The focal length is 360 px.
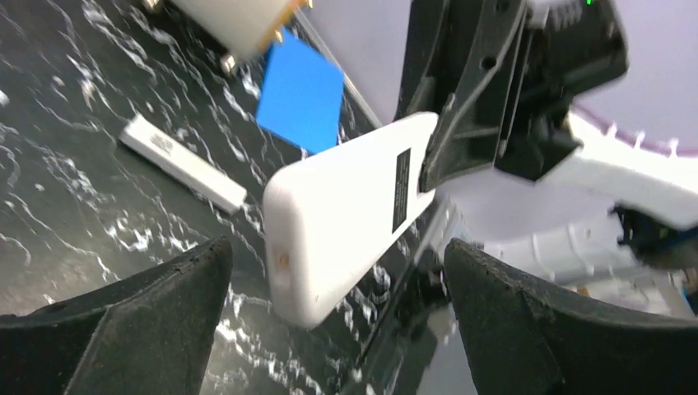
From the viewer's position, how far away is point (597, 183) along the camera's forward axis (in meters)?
0.357

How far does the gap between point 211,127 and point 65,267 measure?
0.801 feet

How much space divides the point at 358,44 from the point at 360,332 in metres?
0.591

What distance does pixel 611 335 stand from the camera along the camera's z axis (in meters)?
0.057

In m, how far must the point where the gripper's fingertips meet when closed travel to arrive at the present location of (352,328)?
0.418

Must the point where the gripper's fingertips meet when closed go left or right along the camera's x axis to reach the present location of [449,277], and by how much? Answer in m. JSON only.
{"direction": "right", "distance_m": 0.045}

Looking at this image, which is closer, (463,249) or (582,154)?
(463,249)

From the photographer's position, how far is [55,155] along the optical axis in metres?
0.352

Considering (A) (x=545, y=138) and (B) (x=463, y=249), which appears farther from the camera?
(A) (x=545, y=138)

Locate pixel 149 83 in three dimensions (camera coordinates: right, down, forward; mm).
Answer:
(-247, -150, 450)

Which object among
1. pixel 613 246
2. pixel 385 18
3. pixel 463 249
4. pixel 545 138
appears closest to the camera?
pixel 463 249

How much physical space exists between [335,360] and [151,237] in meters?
0.288

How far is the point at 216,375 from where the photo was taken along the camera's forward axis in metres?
0.379

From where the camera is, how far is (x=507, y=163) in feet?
1.063

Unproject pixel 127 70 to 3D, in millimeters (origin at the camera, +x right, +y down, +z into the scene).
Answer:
(-266, -162, 435)

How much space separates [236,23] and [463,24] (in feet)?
1.099

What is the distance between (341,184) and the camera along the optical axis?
110 millimetres

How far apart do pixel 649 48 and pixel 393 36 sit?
0.432 m

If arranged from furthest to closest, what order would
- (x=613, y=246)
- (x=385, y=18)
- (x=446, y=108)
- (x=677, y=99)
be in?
1. (x=385, y=18)
2. (x=677, y=99)
3. (x=613, y=246)
4. (x=446, y=108)

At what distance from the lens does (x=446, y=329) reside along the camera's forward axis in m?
0.686

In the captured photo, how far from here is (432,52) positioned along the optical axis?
207 mm

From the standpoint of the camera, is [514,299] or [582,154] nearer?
[514,299]

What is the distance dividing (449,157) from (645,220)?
14.16 inches

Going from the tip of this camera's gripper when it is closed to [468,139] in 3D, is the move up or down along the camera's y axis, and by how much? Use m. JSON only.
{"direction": "up", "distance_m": 0.056}

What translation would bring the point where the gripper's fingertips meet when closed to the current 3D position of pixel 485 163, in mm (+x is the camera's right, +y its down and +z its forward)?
(92, -41, 74)

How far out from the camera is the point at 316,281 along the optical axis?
0.108 meters

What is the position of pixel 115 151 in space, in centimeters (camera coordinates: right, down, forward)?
(-25.3, -5.6, 39.2)
